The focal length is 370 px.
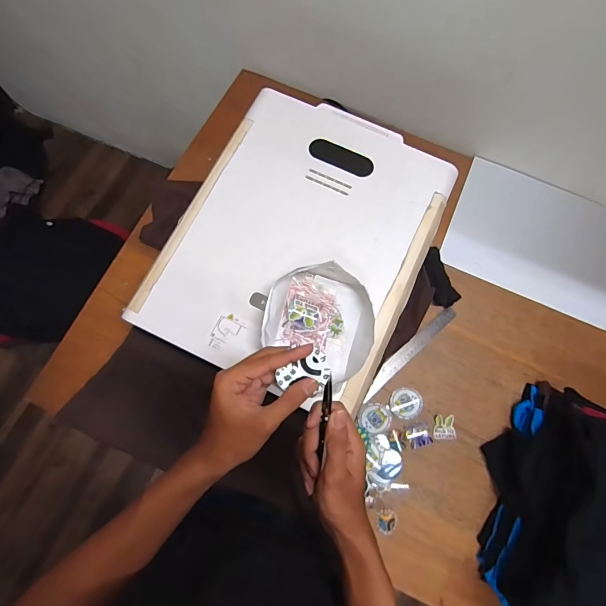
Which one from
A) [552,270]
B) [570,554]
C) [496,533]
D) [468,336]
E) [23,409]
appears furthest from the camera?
[23,409]

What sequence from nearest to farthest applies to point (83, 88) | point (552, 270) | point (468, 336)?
point (468, 336) < point (552, 270) < point (83, 88)

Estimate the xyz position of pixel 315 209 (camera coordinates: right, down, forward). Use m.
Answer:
(0.022, -0.164, 0.642)

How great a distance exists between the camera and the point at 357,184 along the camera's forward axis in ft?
2.137

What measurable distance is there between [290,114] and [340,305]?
1.230ft

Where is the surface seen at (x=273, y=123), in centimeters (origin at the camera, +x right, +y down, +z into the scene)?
(-5.4, -33.1, 67.8)

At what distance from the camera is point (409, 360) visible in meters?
0.747

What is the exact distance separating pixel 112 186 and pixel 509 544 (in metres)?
1.978

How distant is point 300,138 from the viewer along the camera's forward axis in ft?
2.204

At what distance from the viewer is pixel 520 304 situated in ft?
2.554

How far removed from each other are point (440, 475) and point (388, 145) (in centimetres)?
62.4

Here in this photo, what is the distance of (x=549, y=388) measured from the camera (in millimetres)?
708

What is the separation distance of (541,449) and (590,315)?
0.377 meters

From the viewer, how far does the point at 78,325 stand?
0.746 metres

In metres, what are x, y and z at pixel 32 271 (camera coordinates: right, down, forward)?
(-0.812, -0.094, 1.100)

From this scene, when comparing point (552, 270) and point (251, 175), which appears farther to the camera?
point (552, 270)

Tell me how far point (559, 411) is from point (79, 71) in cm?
207.7

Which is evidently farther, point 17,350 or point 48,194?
point 48,194

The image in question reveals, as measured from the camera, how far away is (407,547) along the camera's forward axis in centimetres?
65.5

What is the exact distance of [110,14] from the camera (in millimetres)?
1441

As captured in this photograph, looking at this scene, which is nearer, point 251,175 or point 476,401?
point 251,175

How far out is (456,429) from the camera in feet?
2.347

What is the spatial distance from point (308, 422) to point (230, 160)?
492mm
